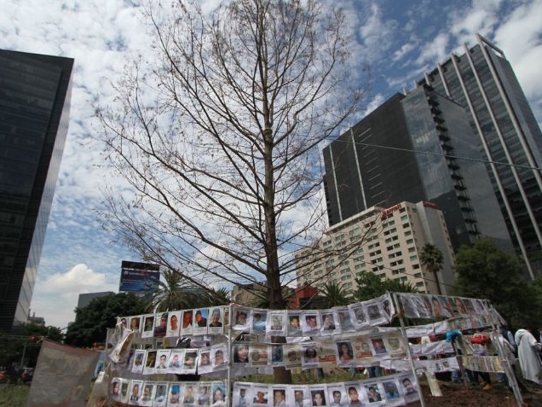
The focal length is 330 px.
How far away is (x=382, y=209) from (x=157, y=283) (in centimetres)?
4102

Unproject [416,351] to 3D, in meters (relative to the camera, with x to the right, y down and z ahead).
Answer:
(2.55, 2.61, 6.04)

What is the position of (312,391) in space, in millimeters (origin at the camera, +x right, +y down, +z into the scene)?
(554, 2575, 4578)

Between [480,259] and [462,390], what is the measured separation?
41762mm

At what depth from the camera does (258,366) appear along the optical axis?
4828mm

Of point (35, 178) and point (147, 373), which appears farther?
point (35, 178)

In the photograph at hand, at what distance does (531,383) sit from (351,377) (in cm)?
377

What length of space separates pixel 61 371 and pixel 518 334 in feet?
32.1

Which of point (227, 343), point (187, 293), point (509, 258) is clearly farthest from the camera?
point (509, 258)

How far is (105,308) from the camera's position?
131ft

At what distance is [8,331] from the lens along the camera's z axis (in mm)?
57005

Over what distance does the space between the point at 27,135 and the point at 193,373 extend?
278 feet

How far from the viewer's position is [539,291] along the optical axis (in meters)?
51.0

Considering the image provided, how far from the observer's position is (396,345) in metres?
5.02

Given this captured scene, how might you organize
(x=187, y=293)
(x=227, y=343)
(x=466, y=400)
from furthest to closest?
(x=187, y=293) > (x=466, y=400) > (x=227, y=343)

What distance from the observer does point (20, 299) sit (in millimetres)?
65543

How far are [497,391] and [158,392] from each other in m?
6.18

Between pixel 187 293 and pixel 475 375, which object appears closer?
pixel 475 375

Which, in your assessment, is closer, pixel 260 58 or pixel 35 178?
pixel 260 58

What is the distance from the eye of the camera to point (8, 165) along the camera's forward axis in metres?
63.9

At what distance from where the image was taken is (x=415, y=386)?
4681mm

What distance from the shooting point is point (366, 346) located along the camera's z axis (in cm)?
505

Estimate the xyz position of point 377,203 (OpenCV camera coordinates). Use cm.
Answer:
(199, 0, 635)
